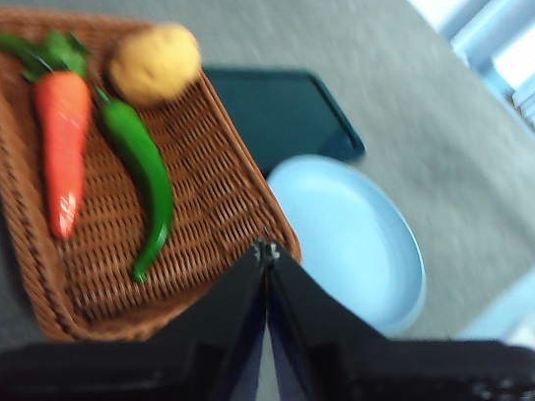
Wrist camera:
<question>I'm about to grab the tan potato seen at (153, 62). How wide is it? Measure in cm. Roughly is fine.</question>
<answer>9 centimeters</answer>
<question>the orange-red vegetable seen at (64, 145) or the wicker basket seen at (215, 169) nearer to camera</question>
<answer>the orange-red vegetable</answer>
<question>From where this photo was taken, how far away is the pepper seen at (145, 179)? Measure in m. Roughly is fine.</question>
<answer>0.37 meters</answer>
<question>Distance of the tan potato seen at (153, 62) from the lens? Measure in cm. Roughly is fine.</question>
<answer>39 centimeters</answer>
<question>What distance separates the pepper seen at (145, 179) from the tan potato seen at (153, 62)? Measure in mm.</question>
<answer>104 millimeters</answer>
